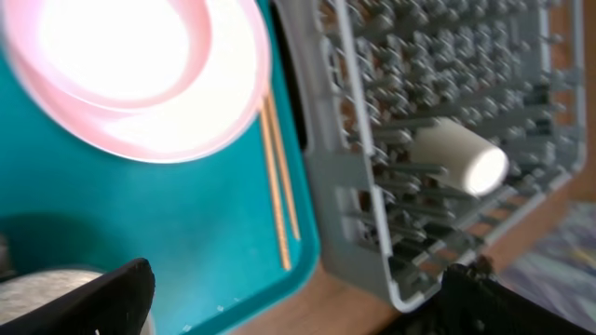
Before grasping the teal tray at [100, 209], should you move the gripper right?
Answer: No
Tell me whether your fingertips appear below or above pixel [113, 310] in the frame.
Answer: The fingertips appear above pixel [113, 310] in the frame.
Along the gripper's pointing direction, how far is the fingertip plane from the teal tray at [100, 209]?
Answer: 13.0 cm along the approach axis.
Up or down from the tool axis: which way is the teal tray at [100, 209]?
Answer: The gripper should go down.
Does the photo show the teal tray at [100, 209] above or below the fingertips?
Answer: The teal tray at [100, 209] appears above the fingertips in the photo.
